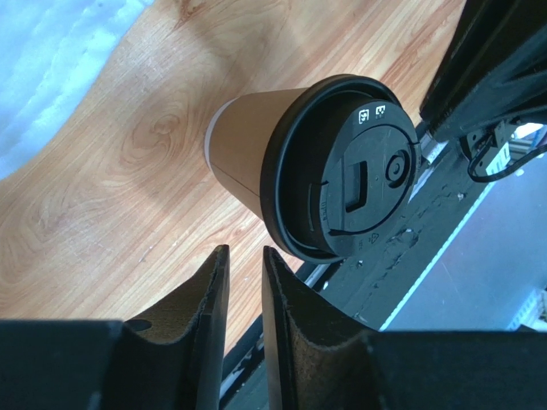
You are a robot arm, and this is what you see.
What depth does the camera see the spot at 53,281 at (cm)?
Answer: 19.8
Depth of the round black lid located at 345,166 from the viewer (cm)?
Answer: 15.4
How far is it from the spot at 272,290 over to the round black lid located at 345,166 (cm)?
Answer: 7.4
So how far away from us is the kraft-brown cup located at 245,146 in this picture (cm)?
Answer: 18.0
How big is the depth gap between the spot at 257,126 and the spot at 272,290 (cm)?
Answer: 7.8
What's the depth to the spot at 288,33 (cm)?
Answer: 24.0
